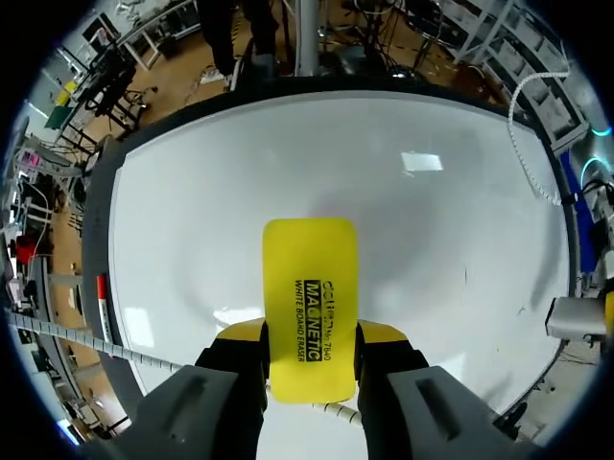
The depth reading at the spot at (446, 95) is 201 millimetres.
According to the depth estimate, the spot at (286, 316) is 89 millimetres from the camera.
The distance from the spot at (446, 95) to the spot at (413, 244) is 248 millimetres.
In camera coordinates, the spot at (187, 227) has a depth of 183 millimetres.
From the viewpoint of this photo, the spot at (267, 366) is 80 millimetres away.
